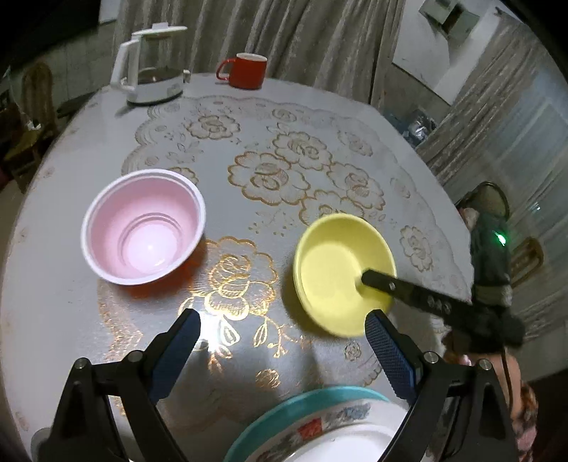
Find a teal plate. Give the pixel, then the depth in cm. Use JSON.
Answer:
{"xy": [284, 410], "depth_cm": 14.5}

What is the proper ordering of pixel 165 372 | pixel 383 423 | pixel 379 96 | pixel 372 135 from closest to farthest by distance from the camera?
pixel 165 372 → pixel 383 423 → pixel 372 135 → pixel 379 96

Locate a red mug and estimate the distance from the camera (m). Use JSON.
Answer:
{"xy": [245, 70], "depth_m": 0.389}

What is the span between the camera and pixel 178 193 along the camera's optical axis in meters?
0.189

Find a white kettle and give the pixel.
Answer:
[148, 70]

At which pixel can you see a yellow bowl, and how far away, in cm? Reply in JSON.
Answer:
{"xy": [333, 263], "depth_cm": 22.7}

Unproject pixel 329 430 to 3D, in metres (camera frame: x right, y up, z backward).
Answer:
(0.038, -0.146, -0.127)

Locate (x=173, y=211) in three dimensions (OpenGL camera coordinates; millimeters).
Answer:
(-111, 38, -202)

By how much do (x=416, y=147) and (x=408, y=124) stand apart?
12.64 inches

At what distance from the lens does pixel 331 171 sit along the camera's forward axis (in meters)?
0.343

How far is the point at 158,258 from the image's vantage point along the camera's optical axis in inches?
7.53

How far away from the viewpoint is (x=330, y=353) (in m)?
0.198

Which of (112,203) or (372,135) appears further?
(372,135)

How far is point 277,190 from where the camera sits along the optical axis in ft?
0.928

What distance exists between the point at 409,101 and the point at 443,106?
0.486 meters

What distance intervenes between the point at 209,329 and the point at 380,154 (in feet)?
1.657

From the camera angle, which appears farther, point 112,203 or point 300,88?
point 300,88

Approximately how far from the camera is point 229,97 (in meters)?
0.390

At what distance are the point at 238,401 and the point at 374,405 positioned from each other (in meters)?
0.119

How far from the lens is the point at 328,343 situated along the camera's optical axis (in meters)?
0.202

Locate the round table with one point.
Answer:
[53,302]

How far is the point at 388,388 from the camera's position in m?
0.191
